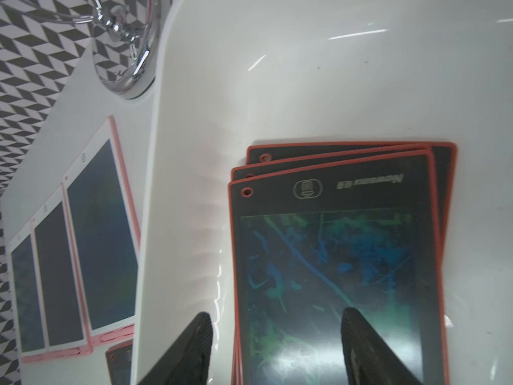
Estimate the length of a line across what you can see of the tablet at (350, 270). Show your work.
Real span: about 12.5 cm
Edges: (235, 276), (439, 266)
Apparent span = sqrt((439 - 235)^2 + (276 - 266)^2) = 204 px
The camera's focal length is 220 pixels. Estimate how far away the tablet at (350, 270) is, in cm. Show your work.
Distance = focal length * real span / apparent span = 220 * 12.5 / 204 = 13.5 cm
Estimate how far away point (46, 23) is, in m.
0.34
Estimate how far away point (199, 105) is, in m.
0.16
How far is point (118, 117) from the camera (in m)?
0.29
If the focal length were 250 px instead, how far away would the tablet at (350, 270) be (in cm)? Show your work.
Distance = focal length * real span / apparent span = 250 * 12.5 / 204 = 15.3 cm
